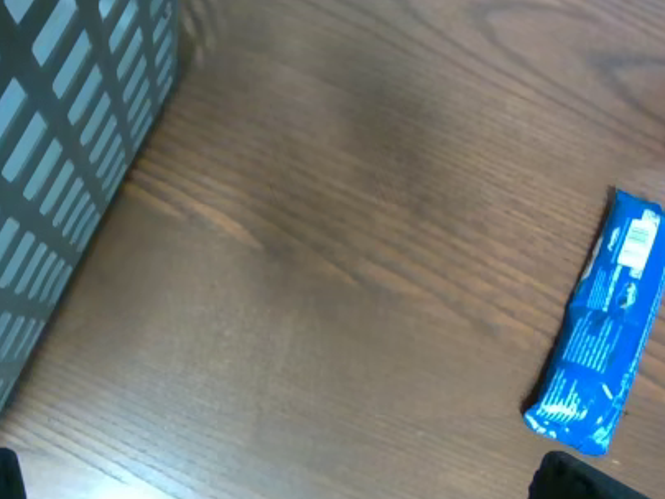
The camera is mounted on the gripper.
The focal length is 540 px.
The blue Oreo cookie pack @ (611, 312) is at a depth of 14.6 inches.
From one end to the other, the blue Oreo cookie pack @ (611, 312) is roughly 7.3 inches.
